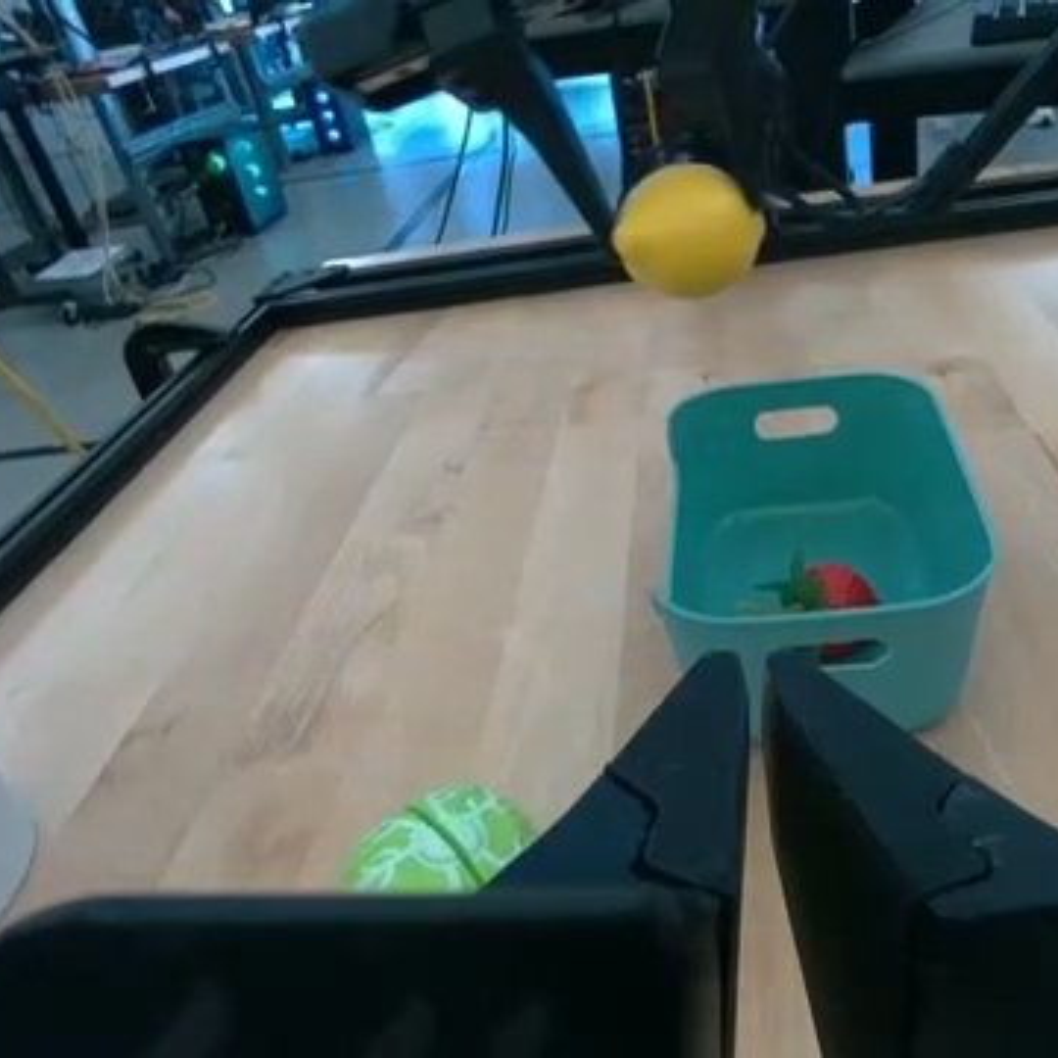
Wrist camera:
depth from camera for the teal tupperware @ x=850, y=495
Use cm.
Approximately 40.4 centimeters

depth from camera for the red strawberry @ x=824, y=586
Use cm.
Approximately 32.7 centimeters

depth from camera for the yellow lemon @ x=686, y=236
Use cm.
Approximately 29.2 centimeters

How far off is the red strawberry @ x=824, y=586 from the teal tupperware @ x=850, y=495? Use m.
Approximately 0.088 meters

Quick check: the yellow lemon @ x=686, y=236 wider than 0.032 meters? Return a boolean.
True

